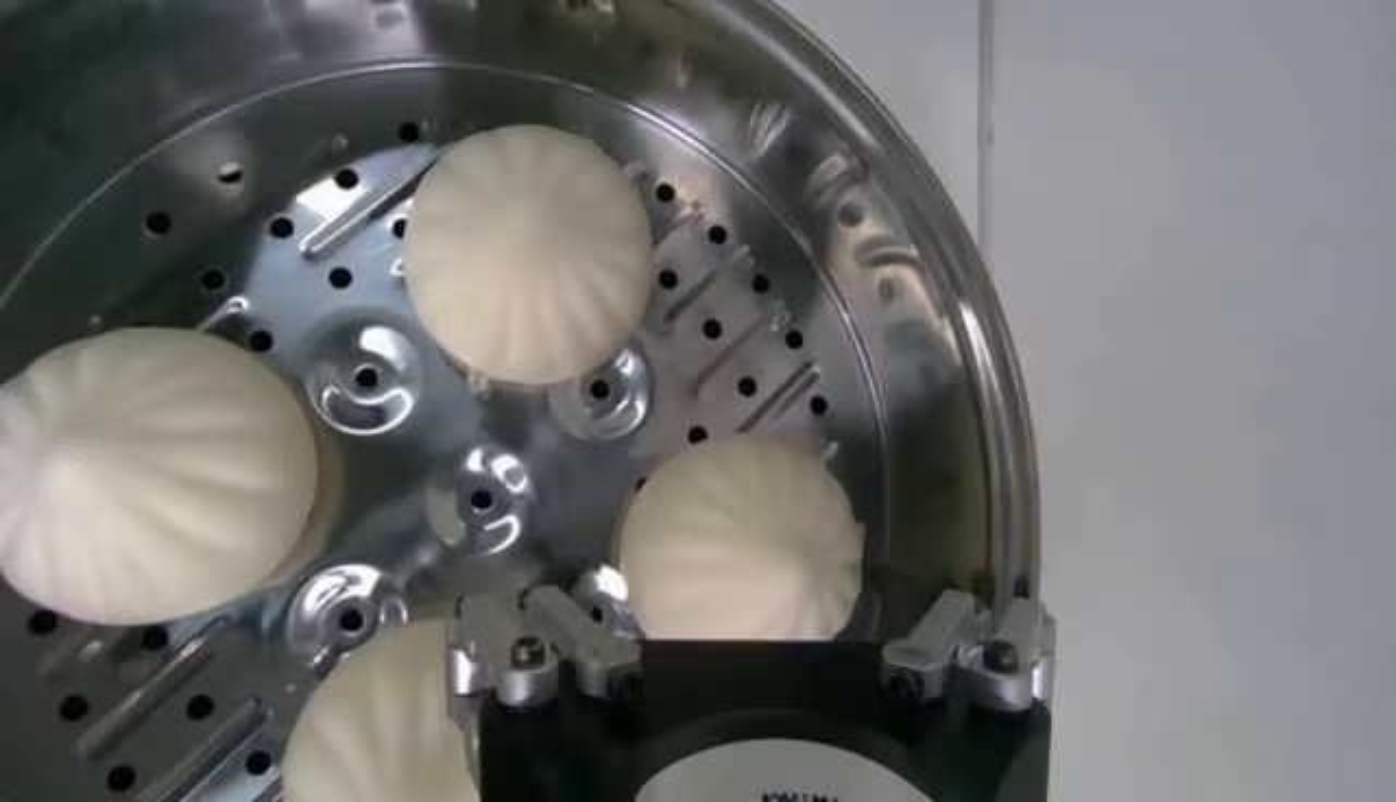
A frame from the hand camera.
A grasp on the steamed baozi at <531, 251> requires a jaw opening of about 7.1 cm.
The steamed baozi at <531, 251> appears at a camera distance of 19.2 cm.
